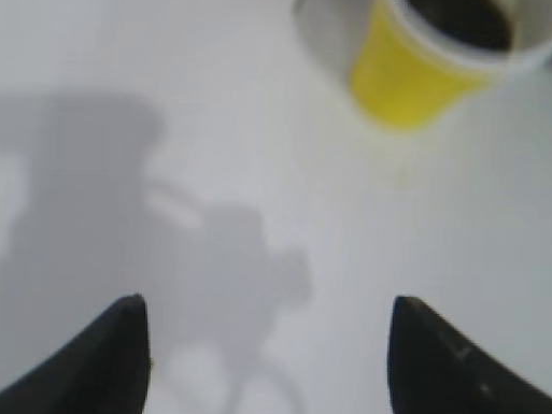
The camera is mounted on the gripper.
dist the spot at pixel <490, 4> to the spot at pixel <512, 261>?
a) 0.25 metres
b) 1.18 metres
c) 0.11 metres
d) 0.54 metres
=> c
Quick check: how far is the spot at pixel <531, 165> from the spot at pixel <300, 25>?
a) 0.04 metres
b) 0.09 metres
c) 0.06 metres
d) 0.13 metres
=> d
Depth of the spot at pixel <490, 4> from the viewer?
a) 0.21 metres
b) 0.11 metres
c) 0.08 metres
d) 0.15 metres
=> a
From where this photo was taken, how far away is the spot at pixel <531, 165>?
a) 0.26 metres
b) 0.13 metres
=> a
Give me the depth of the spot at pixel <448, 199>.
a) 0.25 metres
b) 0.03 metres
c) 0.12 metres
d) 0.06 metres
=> a
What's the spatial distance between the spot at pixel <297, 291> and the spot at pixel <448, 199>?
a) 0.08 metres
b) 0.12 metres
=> a
